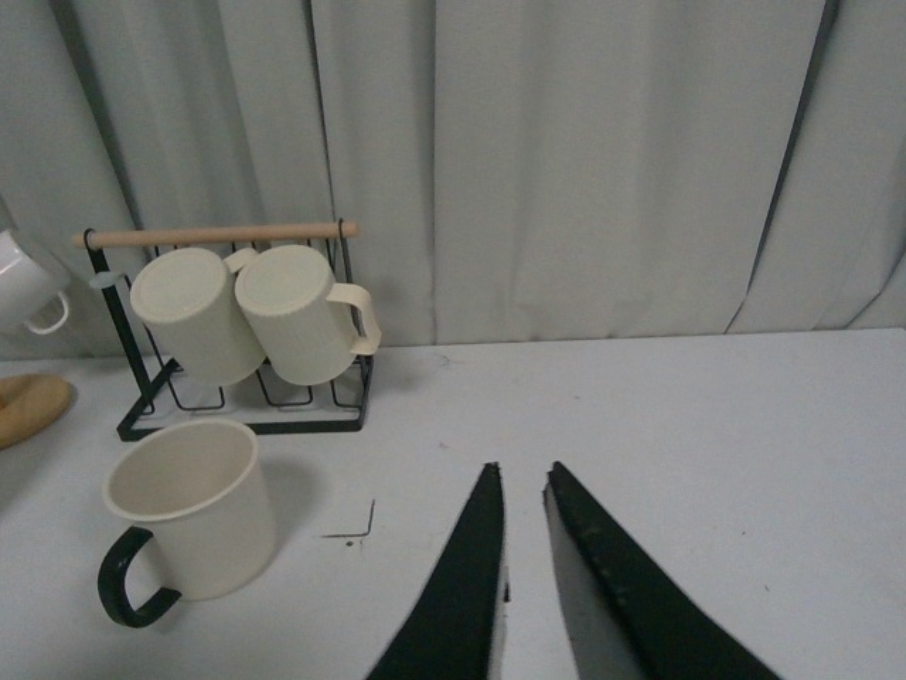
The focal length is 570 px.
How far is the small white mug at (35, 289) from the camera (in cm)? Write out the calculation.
Physical size: about 8.4 cm
Edges: (35, 242), (35, 332)
Apparent size = 332 - 242 = 90 px
Distance from the camera = focal length * physical size / apparent size = 570 * 8.4 / 90 = 53.2 cm
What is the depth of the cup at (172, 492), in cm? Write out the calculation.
Physical size: about 11.4 cm
Edges: (159, 431), (195, 600)
Apparent size = sqrt((195 - 159)^2 + (600 - 431)^2) = 173 px
Distance from the camera = focal length * physical size / apparent size = 570 * 11.4 / 173 = 37.6 cm
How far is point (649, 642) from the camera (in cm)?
6.0
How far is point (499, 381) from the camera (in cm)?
58.2
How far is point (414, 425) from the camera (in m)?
0.525
